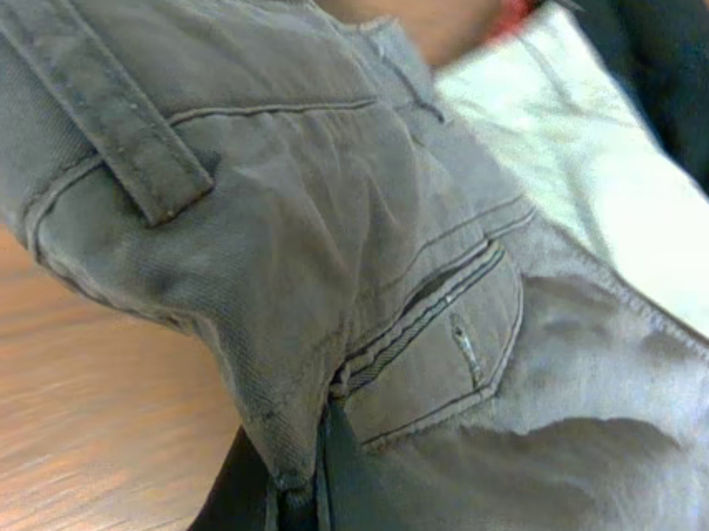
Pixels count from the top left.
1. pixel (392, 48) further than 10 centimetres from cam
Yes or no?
yes
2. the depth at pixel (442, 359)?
around 26.3 centimetres
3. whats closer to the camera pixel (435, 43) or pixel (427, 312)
pixel (427, 312)
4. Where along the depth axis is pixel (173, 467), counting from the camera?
around 25.0 centimetres
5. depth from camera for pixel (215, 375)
around 26.3 centimetres
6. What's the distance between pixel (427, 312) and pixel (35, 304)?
around 18.9 centimetres
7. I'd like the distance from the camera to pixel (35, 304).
around 24.4 centimetres
